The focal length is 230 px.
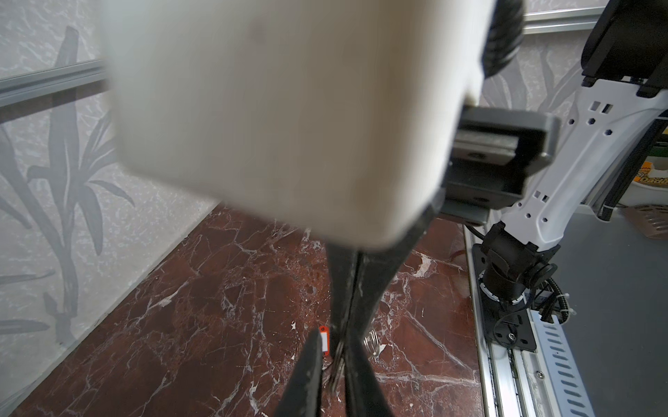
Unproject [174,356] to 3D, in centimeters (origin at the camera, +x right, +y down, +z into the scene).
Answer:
(-28.2, 24.9, 41.8)

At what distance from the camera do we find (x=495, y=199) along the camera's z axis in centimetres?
9.6

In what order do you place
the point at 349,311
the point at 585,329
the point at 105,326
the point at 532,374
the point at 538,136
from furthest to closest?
1. the point at 105,326
2. the point at 585,329
3. the point at 532,374
4. the point at 349,311
5. the point at 538,136

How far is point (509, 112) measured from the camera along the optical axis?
0.241 ft

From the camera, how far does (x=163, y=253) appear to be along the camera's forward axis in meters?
0.62

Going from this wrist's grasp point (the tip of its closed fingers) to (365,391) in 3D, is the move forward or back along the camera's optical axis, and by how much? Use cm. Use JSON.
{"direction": "back", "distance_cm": 3.1}

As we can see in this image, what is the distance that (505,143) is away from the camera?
3.04 inches

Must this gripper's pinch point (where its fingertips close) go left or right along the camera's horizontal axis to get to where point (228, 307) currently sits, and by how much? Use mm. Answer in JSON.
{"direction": "left", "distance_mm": 214}

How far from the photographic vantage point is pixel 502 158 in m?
0.08

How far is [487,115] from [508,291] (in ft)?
1.44

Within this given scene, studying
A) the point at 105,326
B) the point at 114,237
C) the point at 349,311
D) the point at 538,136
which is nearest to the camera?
the point at 538,136

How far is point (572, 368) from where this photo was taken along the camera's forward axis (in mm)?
348

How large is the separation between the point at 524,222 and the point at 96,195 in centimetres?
78.3

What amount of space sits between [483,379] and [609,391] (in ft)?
0.53

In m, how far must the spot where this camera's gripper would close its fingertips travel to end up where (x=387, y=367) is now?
0.35

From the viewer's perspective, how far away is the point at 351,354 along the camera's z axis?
0.251 ft

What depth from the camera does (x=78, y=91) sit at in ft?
1.46

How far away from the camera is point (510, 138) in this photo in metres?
0.08

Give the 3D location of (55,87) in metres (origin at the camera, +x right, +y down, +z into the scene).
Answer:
(-0.467, -0.189, 0.393)

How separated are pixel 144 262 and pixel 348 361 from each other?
2.318 ft

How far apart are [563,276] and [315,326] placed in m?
0.49

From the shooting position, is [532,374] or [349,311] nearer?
[349,311]

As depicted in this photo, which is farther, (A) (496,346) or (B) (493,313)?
(B) (493,313)

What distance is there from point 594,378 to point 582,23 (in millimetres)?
540

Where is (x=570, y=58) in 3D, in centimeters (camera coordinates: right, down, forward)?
(46.9, -27.5, 46.1)

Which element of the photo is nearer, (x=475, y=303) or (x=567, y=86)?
(x=475, y=303)

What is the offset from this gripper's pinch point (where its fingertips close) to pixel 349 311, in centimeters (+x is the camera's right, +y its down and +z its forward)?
(0.8, -1.1, 0.3)
